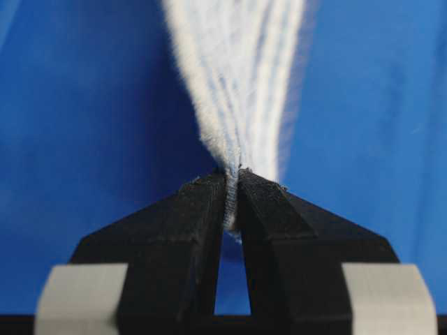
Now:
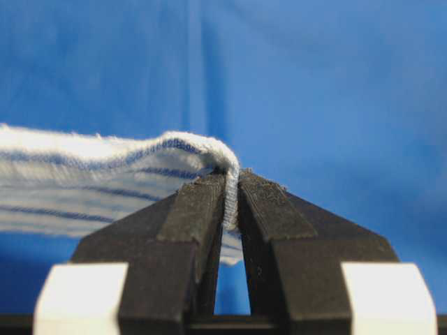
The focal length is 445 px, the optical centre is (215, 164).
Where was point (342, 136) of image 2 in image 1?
out of view
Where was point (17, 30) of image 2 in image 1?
out of view
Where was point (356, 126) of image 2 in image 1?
out of view
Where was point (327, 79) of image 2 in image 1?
out of view
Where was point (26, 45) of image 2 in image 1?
out of view
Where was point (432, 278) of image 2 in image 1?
out of view
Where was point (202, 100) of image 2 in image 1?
out of view
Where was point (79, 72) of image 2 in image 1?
out of view
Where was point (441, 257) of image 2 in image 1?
out of view
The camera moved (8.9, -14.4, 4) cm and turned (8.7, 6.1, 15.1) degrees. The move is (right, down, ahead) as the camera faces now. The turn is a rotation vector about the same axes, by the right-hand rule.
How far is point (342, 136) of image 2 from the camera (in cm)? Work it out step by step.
In image 1: out of view, so can't triangulate
Depth ≈ 35.1 cm
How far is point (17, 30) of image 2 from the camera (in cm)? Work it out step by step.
In image 1: out of view, so can't triangulate
Depth ≈ 34.7 cm
